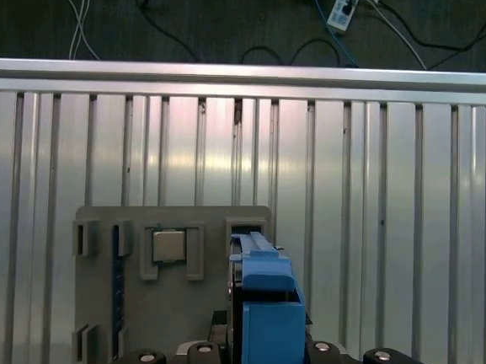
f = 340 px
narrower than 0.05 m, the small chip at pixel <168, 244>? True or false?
True.

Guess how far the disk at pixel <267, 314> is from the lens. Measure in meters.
I'd say 0.111 m.

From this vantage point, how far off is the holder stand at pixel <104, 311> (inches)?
Depth: 13.8 in.

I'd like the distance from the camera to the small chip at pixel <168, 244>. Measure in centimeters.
It's 34.3 cm away.

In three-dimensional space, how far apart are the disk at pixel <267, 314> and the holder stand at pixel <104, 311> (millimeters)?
Approximately 293 mm.

